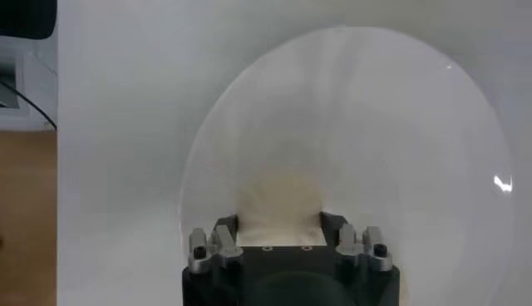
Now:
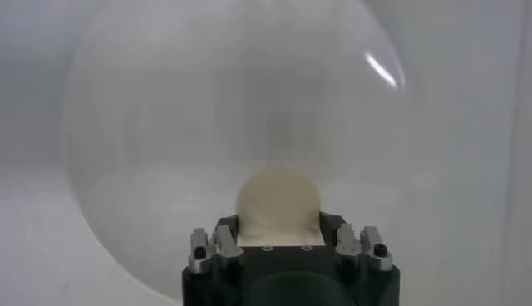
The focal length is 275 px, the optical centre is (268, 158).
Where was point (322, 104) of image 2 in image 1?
[419, 173]
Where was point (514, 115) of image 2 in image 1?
out of view
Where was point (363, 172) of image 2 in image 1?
[458, 244]
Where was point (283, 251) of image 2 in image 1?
on the gripper
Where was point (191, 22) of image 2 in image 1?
[301, 95]
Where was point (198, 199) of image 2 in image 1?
hidden
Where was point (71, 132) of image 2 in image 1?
[186, 204]
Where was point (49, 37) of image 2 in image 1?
[168, 108]
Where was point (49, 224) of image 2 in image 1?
[151, 287]
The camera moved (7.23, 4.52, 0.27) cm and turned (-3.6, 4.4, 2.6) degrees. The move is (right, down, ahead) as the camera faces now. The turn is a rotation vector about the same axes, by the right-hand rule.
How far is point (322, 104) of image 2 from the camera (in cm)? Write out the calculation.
Match in image 1: (419, 173)
Lens distortion: small
With the camera's turn undone = (419, 173) rotated by (3.6, -4.4, -2.6) degrees = (393, 149)
Shift in x = 393 − 322 = 71 px
Pixels from centre = 393 − 268 = 125 px
Depth = (focal length × move right − pixels from centre × move ahead) / shift = (275 × 7.23 − 125 × 0.27) / 71 = (1988.25 − 33.75) / 71 = 1954.5 / 71 = 27.5 cm
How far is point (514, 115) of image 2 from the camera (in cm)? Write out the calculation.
Match in image 1: out of view, so can't triangulate
Depth by eye ≈ 34.3 cm
